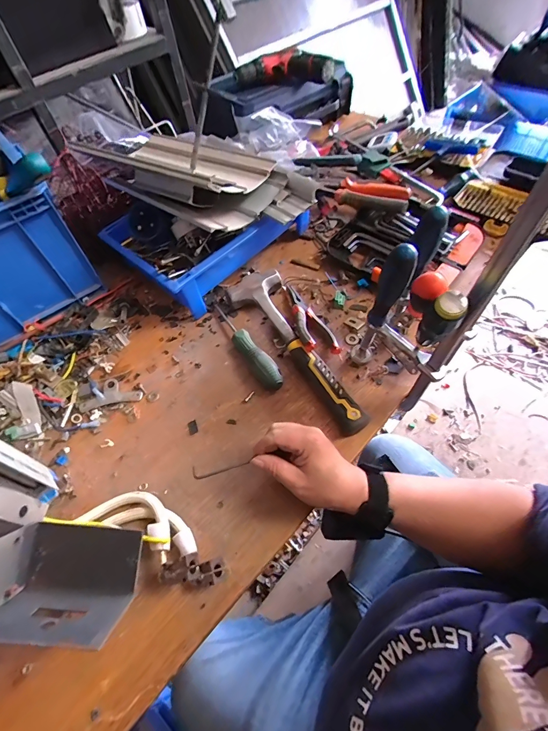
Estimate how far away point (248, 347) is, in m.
0.491
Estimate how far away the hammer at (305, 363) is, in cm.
50.0
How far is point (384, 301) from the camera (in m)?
0.404
